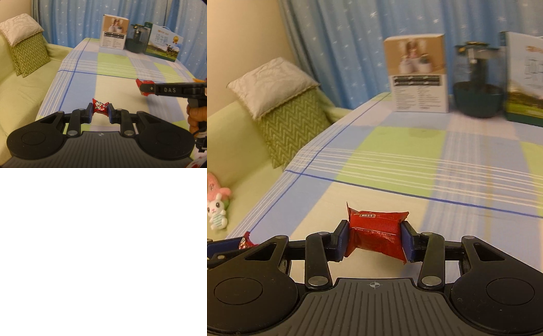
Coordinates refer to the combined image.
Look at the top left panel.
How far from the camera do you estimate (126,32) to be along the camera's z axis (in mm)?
466

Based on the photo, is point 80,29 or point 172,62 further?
point 80,29

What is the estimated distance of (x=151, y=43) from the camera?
1.603 ft

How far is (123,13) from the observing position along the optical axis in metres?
0.65

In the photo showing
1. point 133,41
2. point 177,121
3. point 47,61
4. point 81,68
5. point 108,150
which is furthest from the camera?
point 47,61

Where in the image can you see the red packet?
(140, 83)

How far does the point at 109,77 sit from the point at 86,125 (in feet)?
0.57

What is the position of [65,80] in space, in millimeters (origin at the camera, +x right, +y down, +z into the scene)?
(-107, -3, 279)

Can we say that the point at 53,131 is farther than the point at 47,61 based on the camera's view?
No

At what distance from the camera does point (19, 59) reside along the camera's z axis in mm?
651

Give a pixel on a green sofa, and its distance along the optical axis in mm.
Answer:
[19,93], 581 mm

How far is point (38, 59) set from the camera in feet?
2.67

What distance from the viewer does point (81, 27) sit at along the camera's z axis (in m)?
0.84

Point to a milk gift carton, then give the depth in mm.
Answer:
[164,44], 479 mm

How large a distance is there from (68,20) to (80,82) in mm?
930

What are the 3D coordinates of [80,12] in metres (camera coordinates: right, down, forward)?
(-0.200, -0.663, 0.731)

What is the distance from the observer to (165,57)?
532 millimetres

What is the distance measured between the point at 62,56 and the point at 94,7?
607mm

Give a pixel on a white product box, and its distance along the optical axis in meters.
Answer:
[113, 34], 0.474 meters

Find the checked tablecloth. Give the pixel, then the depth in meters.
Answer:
(110, 62), 0.392 meters

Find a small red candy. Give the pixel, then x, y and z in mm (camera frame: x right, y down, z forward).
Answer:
[100, 108], at (-1, 40, 143)

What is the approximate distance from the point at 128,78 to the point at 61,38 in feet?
3.29

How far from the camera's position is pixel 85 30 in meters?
0.85
